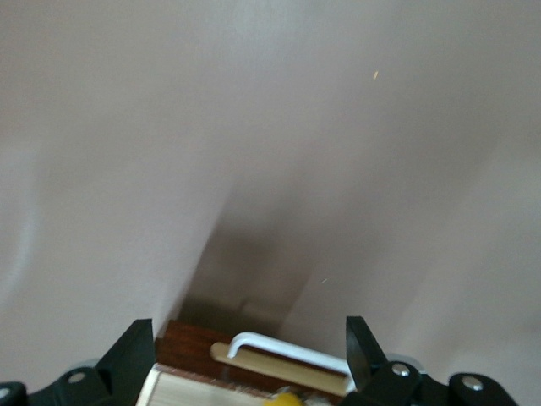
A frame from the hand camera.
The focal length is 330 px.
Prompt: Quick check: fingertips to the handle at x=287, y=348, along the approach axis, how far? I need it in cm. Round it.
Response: I'd say 21 cm.

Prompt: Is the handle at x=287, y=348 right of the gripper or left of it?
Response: Right, judging by the image.

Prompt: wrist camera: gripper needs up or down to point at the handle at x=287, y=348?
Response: Down from the camera's view.

